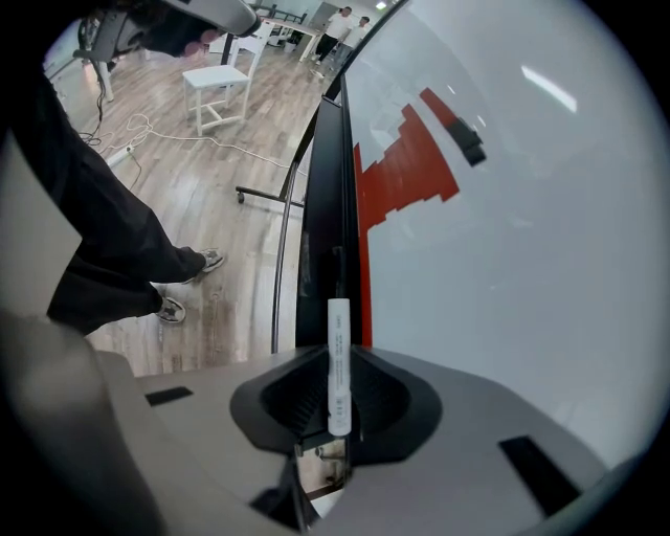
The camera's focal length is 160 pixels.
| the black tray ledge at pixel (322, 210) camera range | 13.7 cm |
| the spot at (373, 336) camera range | 10.6 cm |
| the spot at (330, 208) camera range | 13.9 cm |
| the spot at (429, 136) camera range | 7.7 cm |
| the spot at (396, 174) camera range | 10.3 cm |
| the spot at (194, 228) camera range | 70.8 cm |
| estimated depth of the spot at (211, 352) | 65.1 cm |
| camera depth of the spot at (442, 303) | 6.6 cm |
